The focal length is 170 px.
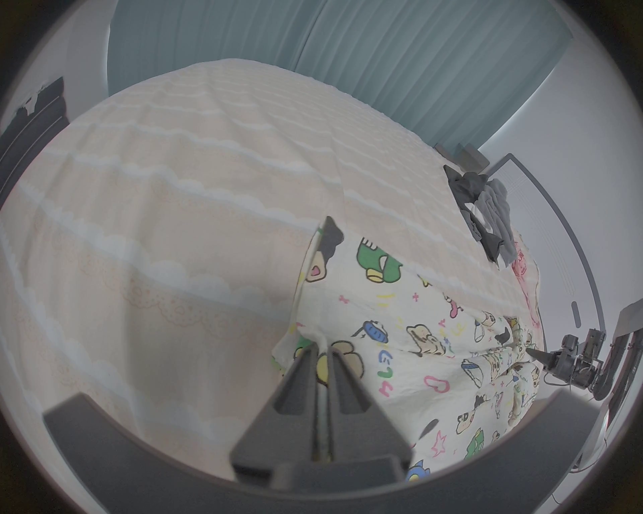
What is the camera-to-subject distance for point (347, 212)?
18.2 cm

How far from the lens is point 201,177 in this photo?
13.0 centimetres

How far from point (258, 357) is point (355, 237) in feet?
0.360

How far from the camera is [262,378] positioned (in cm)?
8.4

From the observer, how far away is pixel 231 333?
8.9 centimetres

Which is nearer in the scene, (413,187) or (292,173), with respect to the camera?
(292,173)

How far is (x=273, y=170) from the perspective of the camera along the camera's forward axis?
0.556 feet

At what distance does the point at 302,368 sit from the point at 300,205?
5.24 inches

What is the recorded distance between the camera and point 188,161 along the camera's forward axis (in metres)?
0.132

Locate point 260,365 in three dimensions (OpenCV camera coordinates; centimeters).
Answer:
(-3.5, 6.3, 8.8)

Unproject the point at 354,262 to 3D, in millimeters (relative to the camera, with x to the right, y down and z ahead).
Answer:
(25, 4, 128)

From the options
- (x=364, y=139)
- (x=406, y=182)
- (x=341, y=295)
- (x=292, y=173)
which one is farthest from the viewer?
(x=364, y=139)

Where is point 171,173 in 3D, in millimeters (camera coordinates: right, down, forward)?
(-136, -76, 118)

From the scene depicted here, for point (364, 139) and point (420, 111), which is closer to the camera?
point (364, 139)

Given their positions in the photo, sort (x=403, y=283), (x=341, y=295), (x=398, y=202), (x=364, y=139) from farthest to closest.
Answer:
(x=364, y=139), (x=398, y=202), (x=403, y=283), (x=341, y=295)

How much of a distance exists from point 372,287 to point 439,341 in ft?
0.281

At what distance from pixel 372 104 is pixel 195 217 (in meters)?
1.447

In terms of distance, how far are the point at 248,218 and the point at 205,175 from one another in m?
0.065

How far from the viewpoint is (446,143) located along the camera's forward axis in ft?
3.976

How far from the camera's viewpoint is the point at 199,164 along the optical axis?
136 millimetres

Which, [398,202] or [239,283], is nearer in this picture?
[239,283]

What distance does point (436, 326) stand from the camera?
0.136 meters

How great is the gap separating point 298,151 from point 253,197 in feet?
0.370
